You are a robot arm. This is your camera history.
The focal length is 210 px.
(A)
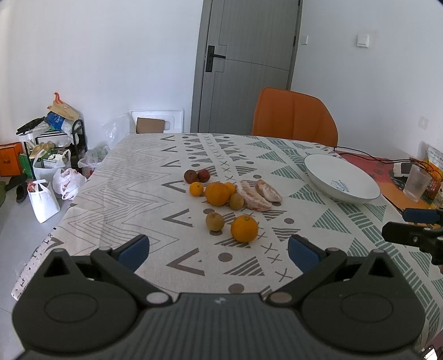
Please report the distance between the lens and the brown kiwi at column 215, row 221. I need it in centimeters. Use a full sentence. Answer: Relative to the camera, the brown kiwi at column 215, row 221 sits at a depth of 29.1 cm.
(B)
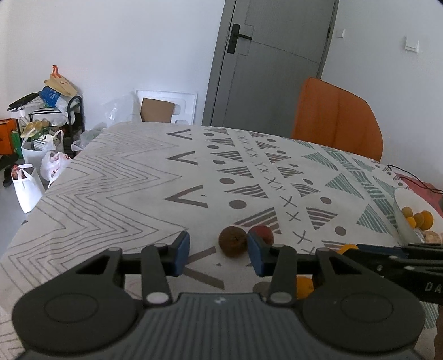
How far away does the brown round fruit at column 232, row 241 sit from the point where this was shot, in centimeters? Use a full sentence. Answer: In this image, the depth of the brown round fruit at column 232, row 241 is roughly 16.7 cm.
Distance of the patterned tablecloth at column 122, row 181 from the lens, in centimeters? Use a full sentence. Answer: The patterned tablecloth at column 122, row 181 appears at a camera distance of 22.6 cm.
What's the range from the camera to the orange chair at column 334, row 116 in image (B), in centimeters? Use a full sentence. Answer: By my estimate, the orange chair at column 334, row 116 in image (B) is 69.7 cm from the camera.
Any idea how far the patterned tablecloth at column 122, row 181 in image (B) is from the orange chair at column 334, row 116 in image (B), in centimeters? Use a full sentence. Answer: From the patterned tablecloth at column 122, row 181 in image (B) to the orange chair at column 334, row 116 in image (B) it is 76.2 cm.
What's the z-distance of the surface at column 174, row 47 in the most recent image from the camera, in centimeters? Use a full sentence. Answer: From the lens, the surface at column 174, row 47 in the most recent image is about 125.6 cm away.
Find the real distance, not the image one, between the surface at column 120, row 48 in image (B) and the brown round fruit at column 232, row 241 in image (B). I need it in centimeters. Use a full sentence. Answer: Going straight from the surface at column 120, row 48 in image (B) to the brown round fruit at column 232, row 241 in image (B) covers 160.2 cm.
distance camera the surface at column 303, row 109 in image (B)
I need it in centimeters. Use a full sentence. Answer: The surface at column 303, row 109 in image (B) is at a depth of 61.0 cm.
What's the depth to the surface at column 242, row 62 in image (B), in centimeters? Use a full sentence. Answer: The surface at column 242, row 62 in image (B) appears at a camera distance of 137.8 cm.
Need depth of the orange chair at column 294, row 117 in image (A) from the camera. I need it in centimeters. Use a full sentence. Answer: The camera is separated from the orange chair at column 294, row 117 in image (A) by 95.7 cm.
